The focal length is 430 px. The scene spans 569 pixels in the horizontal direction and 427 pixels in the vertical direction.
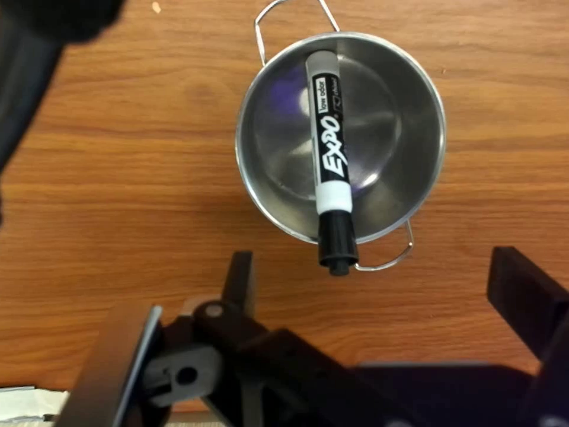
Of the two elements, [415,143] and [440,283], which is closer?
[415,143]

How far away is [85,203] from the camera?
0.283m

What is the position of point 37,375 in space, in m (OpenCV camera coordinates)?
(-0.176, 0.115, 0.315)

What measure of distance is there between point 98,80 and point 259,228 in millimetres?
132

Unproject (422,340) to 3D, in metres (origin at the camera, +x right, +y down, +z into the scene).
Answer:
(0.099, 0.091, 0.310)

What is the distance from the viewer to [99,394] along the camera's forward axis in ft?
0.287

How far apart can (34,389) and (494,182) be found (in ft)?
1.135

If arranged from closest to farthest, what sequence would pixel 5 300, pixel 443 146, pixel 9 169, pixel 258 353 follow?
pixel 258 353
pixel 443 146
pixel 9 169
pixel 5 300

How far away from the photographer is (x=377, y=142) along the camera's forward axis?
257mm

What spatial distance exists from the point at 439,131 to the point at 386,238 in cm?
10.6

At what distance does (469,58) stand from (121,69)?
20.7cm

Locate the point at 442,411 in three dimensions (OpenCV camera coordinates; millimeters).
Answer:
(30, 37, 81)

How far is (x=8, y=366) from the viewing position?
31.3cm

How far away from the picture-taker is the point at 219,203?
0.281 m

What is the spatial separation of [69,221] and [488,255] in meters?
0.279

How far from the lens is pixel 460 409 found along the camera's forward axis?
0.083m

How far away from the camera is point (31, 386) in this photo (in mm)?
314

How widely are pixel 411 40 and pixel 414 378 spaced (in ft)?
0.716

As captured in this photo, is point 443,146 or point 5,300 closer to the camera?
point 443,146

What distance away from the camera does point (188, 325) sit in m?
0.117

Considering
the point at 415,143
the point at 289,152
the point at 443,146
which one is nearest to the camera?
the point at 443,146

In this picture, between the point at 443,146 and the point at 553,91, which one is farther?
the point at 553,91

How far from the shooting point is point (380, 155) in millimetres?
256
